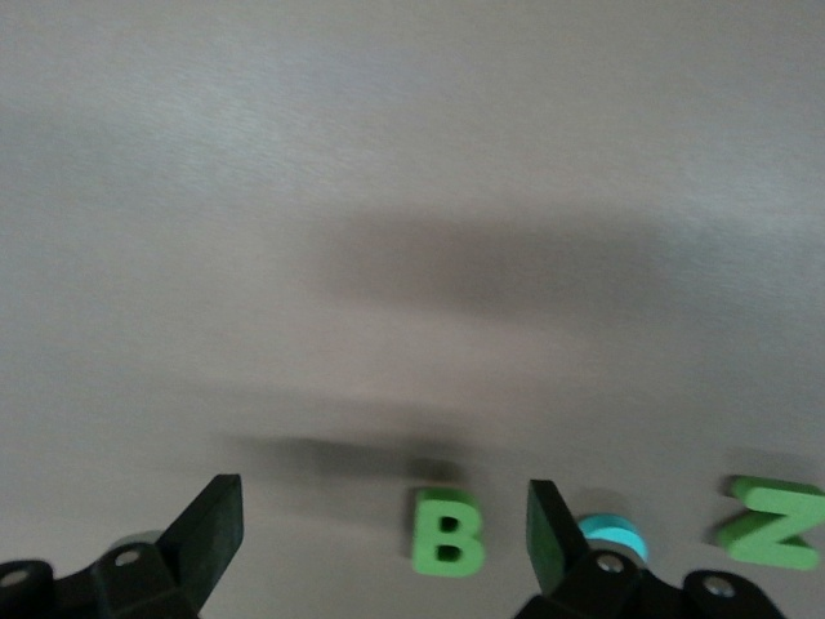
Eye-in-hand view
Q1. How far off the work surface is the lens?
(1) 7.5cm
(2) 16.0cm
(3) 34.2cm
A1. 2

